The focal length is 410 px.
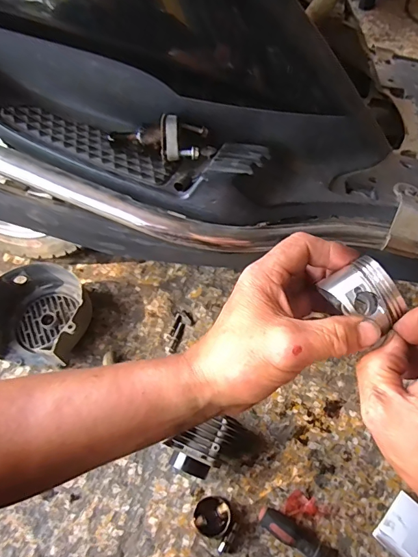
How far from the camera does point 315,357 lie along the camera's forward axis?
22.3cm

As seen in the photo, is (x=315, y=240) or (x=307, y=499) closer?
(x=315, y=240)

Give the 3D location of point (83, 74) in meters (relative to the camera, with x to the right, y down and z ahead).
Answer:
(-0.103, -0.168, 0.358)

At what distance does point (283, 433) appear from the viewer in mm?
622

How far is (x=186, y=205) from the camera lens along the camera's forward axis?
1.132 ft

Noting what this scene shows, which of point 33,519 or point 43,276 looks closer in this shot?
point 33,519

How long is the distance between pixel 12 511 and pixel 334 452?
1.592 feet

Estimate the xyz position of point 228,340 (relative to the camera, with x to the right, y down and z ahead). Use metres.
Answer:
(0.012, 0.037, 0.237)

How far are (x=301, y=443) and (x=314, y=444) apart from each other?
0.019 meters

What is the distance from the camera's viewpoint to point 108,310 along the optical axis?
75.2 cm

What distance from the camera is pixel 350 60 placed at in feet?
1.941

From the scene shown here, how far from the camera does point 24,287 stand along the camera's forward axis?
755 millimetres

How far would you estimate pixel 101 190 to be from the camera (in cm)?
33.5

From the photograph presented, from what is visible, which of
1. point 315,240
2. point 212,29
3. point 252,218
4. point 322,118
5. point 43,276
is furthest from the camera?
point 43,276

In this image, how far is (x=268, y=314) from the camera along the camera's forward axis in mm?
238

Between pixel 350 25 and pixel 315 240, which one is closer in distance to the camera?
pixel 315 240

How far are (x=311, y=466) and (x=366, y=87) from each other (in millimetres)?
596

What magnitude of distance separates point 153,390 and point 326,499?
1.508 ft

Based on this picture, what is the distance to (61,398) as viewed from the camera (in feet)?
0.806

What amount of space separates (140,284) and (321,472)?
45.4 centimetres

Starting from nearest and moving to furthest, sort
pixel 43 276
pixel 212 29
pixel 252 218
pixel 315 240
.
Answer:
1. pixel 315 240
2. pixel 252 218
3. pixel 212 29
4. pixel 43 276

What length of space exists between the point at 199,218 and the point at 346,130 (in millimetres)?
192

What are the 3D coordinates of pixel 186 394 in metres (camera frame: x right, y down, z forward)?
(-0.013, 0.070, 0.241)
